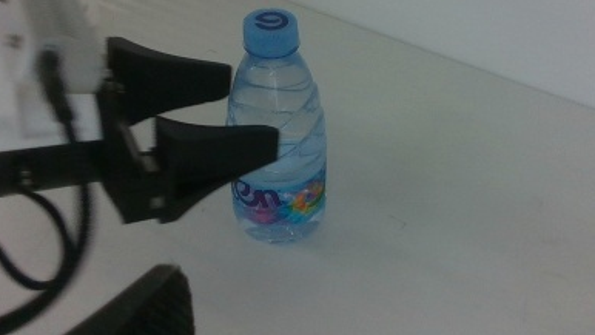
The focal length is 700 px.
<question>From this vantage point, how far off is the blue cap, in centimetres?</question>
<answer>38.5</answer>
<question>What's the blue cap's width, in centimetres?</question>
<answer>2.9</answer>
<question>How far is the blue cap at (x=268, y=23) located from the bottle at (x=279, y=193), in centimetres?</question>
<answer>11.4</answer>
